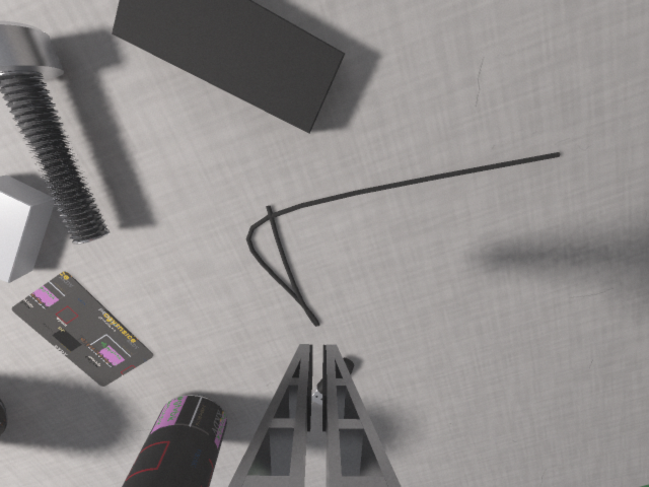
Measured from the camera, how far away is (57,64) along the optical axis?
0.526 feet

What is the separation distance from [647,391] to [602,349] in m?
0.070

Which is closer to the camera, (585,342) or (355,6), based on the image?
(355,6)

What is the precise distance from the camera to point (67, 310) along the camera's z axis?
227 mm

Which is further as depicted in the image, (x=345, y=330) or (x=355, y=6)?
(x=345, y=330)

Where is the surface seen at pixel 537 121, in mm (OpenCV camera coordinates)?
(128, -73, 193)

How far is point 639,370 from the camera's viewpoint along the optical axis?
26.6cm

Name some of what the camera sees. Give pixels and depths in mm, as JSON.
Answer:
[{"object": "card", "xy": [82, 329], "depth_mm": 232}, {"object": "box", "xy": [237, 52], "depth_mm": 157}, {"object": "bolt", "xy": [42, 126], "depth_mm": 162}, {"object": "block", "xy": [21, 226], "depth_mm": 186}]

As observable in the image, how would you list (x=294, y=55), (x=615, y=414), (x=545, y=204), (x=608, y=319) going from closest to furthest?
(x=294, y=55) < (x=545, y=204) < (x=608, y=319) < (x=615, y=414)

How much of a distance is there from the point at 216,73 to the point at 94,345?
8.36 inches

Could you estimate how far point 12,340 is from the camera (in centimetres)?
23.5

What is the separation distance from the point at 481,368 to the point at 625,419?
0.153m

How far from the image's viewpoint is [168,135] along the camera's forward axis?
7.43 inches

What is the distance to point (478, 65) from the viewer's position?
0.181m

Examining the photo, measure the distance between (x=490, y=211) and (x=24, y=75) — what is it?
0.877ft

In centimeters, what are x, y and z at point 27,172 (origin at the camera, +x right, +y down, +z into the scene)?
(-17.9, -4.2, 19.4)

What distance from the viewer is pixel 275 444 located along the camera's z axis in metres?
0.091

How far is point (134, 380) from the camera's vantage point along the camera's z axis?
0.825 feet
